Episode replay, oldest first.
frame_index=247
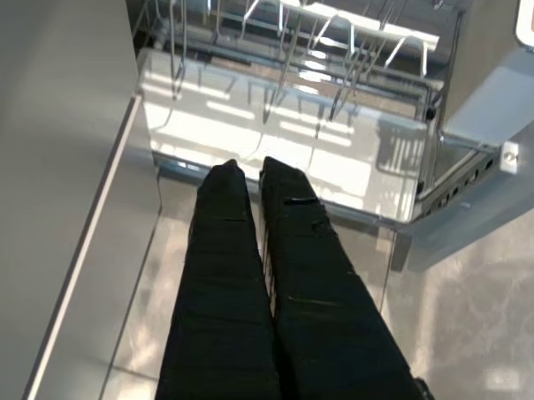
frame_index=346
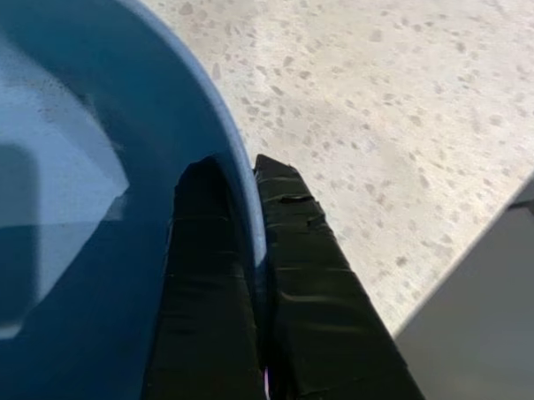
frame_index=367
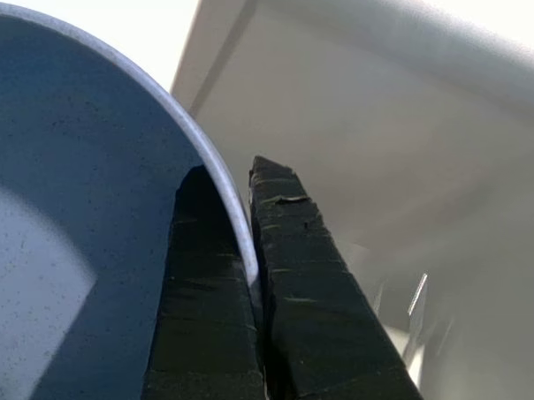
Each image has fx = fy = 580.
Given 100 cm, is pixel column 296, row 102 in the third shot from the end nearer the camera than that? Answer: Yes.
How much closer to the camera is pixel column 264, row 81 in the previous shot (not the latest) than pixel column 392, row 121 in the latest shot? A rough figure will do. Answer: 35 cm.
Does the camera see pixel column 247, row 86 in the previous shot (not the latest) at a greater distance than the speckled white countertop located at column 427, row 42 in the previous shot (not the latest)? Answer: No.
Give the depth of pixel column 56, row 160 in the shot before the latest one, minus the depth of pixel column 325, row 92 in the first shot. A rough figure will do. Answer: -66 cm.
